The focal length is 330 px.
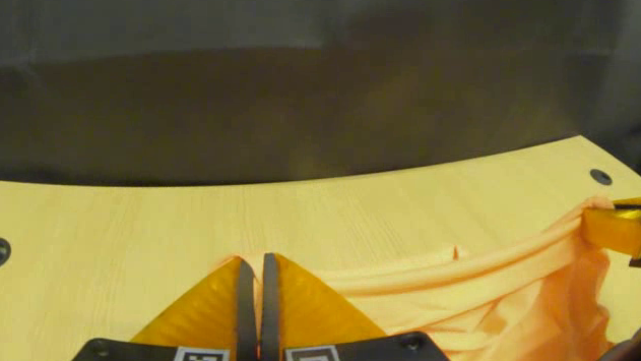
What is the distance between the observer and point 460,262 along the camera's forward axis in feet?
0.93

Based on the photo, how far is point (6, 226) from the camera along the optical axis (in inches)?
9.44

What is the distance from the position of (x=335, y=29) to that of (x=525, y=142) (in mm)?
414

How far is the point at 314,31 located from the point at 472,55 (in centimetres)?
19.4

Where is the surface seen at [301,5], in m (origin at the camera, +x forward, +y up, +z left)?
(0.259, 0.181, 0.012)

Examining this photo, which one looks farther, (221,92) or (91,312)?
(221,92)

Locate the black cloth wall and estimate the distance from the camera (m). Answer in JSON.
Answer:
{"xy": [236, 15], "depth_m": 0.251}

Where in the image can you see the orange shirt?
[500, 320]

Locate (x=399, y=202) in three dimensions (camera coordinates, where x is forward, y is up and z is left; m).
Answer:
(0.376, -0.032, -0.093)

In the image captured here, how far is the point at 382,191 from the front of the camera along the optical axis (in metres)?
0.39

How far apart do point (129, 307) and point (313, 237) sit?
7.43 inches

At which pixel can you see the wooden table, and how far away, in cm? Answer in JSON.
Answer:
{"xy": [93, 249], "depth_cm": 26.0}

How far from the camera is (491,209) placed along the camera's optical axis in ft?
1.21

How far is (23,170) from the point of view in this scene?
30.1 centimetres

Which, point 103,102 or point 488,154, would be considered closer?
point 103,102

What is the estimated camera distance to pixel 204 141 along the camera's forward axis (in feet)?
1.08

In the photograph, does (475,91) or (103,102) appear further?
(475,91)

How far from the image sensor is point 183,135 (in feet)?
1.05

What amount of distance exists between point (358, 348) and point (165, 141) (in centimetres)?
31.4

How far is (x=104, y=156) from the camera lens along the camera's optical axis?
0.31 m
